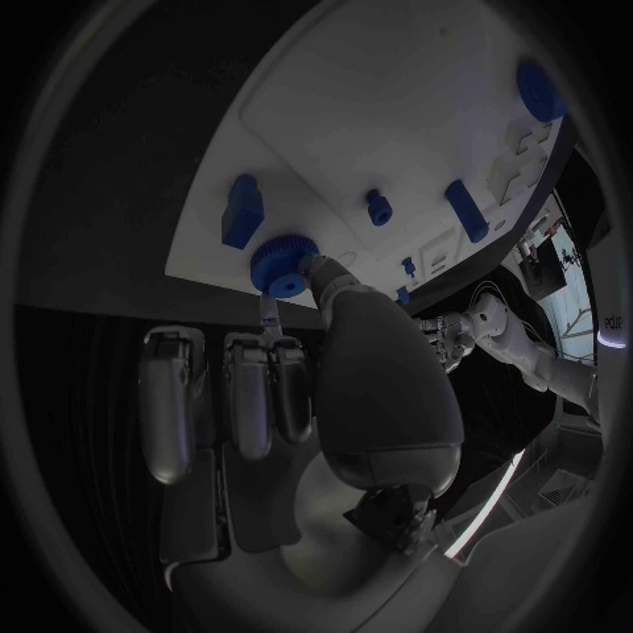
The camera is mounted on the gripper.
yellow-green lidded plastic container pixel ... Not in this picture
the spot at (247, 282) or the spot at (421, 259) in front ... The spot at (247, 282)
